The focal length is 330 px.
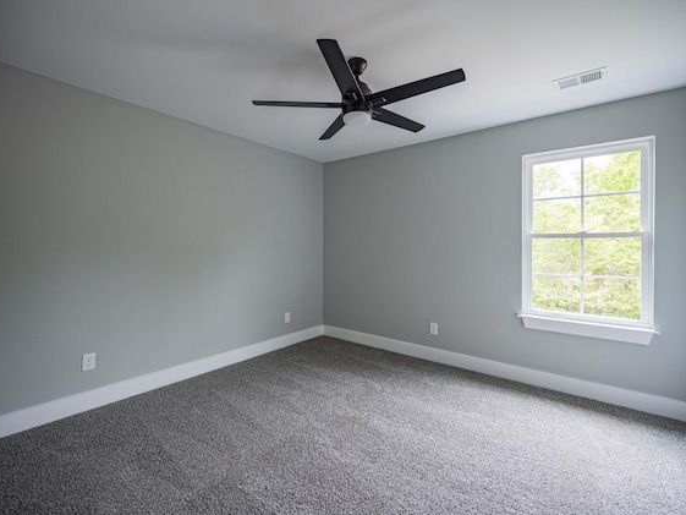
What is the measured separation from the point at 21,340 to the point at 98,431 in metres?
0.83

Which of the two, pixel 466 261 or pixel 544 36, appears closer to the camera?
pixel 544 36

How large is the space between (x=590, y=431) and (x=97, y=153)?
14.0 feet

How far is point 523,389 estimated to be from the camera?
2946 millimetres

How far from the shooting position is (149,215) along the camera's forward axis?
120 inches

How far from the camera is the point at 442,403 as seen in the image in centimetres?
272

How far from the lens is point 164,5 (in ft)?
5.64

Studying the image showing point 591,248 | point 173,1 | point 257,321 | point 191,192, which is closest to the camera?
point 173,1

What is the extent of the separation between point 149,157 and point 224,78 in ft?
3.65

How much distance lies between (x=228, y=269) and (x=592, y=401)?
143 inches

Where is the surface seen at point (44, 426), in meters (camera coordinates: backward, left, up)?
(-2.40, 2.09, -1.18)

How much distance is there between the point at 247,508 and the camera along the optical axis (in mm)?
1633

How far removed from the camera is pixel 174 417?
8.25ft

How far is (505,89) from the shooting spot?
251cm

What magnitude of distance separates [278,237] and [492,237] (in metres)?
2.48

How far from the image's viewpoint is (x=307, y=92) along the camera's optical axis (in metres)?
2.61

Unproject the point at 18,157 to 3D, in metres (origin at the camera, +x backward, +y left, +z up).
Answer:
(-2.37, 2.23, 0.69)

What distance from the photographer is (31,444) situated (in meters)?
2.19

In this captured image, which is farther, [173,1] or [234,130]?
[234,130]

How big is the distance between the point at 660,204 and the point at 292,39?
2908 mm

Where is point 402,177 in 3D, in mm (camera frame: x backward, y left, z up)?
(-3956, -728, 955)

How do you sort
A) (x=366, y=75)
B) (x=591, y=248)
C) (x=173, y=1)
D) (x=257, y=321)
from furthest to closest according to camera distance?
(x=257, y=321) > (x=591, y=248) > (x=366, y=75) > (x=173, y=1)

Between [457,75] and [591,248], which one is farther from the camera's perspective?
[591,248]
